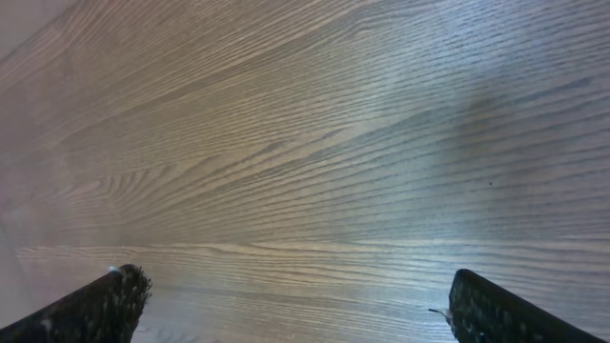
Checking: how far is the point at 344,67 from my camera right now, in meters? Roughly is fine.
Close to 0.29 m.
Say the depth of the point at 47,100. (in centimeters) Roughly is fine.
Estimated at 54 cm.
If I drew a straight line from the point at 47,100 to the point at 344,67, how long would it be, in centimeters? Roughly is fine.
About 55 cm, straight-line.
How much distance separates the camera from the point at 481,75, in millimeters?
The depth is 243 mm.
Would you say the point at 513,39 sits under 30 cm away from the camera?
yes
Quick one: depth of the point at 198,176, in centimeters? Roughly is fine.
Around 41 cm.
